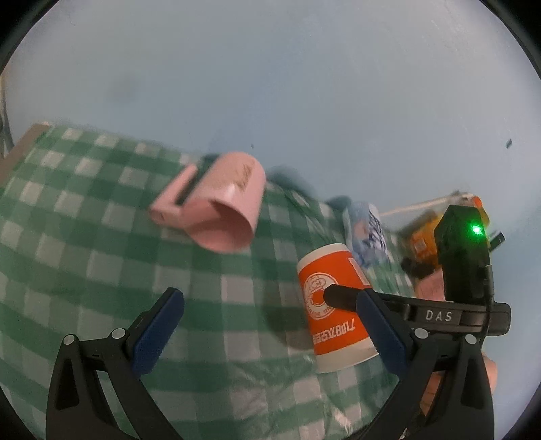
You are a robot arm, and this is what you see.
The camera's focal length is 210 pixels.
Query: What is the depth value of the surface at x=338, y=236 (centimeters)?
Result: 35.7cm
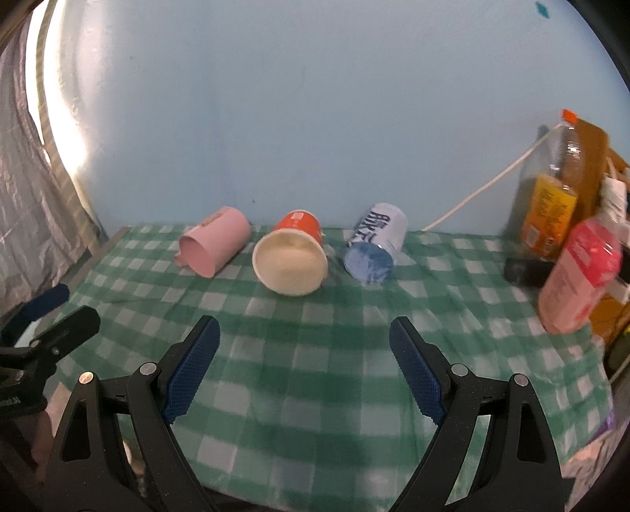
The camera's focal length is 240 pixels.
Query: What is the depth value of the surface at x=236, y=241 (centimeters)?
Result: 34.8cm
